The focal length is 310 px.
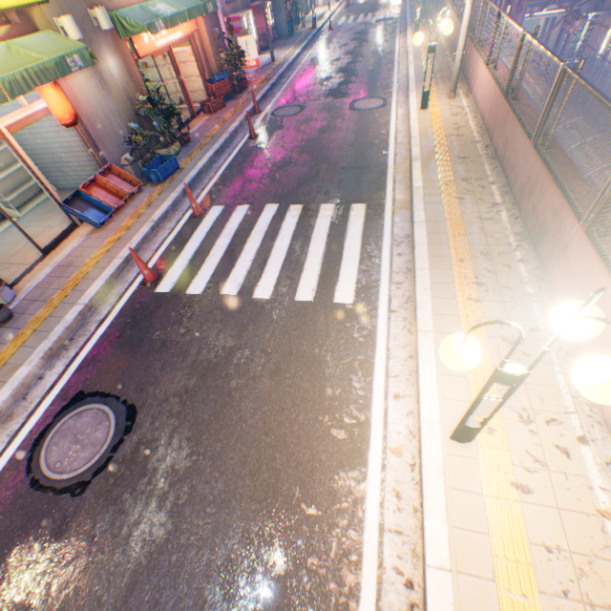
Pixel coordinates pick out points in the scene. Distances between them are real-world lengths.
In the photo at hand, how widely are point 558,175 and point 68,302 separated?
353 inches

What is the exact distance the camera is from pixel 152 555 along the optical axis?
11.2ft

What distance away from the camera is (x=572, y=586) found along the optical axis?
2.69m

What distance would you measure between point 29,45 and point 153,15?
14.7 feet

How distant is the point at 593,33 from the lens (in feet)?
68.4

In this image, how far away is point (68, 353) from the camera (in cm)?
553

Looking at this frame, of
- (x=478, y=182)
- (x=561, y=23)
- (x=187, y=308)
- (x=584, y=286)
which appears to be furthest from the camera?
(x=561, y=23)

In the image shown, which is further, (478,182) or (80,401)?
(478,182)

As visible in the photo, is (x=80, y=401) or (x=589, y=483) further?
(x=80, y=401)

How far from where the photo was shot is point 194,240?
736 centimetres

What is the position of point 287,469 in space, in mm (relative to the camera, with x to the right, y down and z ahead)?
(-220, 2041, 3809)

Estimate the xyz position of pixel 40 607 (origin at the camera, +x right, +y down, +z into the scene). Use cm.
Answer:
(-283, 323, 326)

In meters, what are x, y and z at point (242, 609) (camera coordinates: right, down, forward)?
(-0.62, 3.02, 3.04)

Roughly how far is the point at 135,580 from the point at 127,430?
5.88ft

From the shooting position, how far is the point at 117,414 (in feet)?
15.1

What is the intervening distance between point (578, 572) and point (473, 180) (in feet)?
22.7

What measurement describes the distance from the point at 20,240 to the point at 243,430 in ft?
27.9

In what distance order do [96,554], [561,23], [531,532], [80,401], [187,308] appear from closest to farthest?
[531,532], [96,554], [80,401], [187,308], [561,23]

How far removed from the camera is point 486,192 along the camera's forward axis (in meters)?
6.65

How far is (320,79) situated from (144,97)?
923cm

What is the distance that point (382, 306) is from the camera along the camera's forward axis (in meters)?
5.27

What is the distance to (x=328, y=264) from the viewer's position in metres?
6.14

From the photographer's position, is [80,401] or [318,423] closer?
[318,423]
